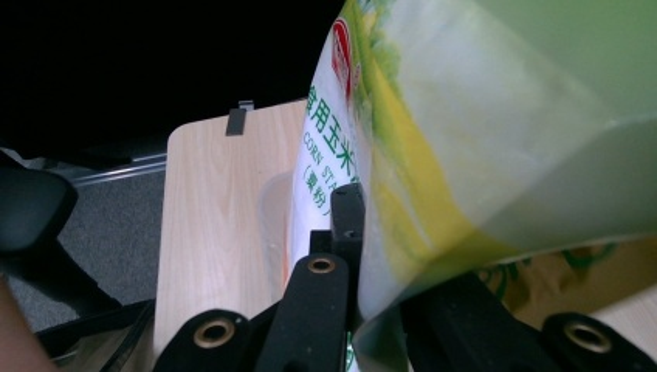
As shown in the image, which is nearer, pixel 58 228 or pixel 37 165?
pixel 58 228

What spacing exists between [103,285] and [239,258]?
896 millimetres

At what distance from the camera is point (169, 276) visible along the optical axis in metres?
0.322

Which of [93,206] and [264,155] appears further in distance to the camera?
[93,206]

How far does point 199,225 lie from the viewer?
0.350 m

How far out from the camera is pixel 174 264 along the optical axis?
32.9 centimetres

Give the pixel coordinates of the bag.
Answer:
(482,130)

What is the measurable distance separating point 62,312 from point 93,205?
0.355m

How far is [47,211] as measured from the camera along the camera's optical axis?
1.040ft

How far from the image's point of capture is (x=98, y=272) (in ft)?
3.293

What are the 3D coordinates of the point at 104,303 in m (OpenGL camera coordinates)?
(-0.363, -0.190, -0.543)

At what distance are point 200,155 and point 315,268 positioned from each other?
0.363m

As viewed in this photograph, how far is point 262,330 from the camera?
0.062 meters

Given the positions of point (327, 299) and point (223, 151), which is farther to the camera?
point (223, 151)

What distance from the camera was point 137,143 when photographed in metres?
1.220

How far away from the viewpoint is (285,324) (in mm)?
57

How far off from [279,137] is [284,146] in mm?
16

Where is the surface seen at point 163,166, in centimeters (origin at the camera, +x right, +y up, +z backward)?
(-58.9, 7.0, -120.3)
